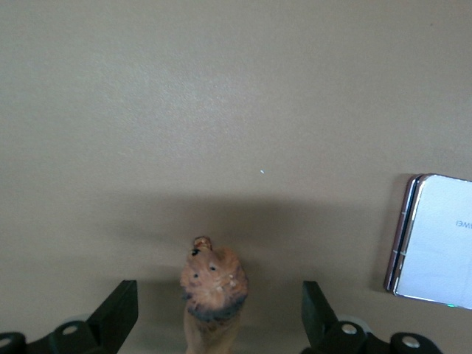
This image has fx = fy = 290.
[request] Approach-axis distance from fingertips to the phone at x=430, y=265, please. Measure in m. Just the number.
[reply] 0.026
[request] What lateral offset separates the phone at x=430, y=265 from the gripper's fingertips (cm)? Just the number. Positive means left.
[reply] -13.9
